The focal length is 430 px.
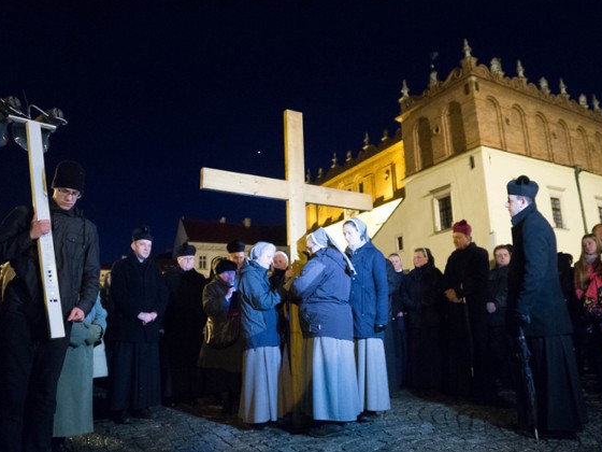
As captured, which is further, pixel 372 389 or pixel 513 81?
pixel 513 81

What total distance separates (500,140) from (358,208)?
1970 centimetres

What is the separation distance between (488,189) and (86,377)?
69.6ft

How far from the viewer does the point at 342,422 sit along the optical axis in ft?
14.0

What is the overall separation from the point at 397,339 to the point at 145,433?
3997 millimetres

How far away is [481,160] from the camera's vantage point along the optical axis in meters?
22.3

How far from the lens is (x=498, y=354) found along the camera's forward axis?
19.9ft

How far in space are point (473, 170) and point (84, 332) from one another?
21.9 meters

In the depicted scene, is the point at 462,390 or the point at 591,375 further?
the point at 591,375

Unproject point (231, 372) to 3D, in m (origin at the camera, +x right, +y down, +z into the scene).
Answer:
(-0.89, 1.89, 5.60)

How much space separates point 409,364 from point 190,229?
45887mm

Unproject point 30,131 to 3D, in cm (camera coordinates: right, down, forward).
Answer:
(-215, -75, 345)

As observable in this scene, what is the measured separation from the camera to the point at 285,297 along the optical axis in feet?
16.4

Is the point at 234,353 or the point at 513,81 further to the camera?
the point at 513,81

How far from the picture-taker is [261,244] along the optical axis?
493cm

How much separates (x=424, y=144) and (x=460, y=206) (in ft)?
17.7

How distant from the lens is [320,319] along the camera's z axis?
4327 mm

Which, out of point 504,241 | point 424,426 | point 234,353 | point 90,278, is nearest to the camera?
point 90,278

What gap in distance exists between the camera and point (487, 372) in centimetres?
552

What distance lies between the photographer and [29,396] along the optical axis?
319 centimetres

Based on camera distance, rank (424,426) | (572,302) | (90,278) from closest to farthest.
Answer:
(90,278) → (424,426) → (572,302)

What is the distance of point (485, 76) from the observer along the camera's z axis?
79.3ft

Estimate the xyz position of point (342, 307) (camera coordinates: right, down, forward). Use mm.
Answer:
(426, 834, 4471)
